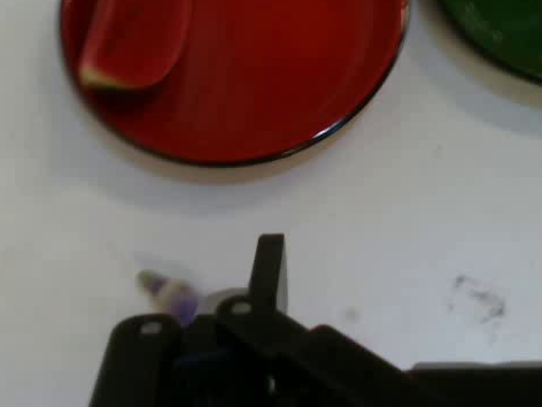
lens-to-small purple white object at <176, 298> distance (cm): 44.6
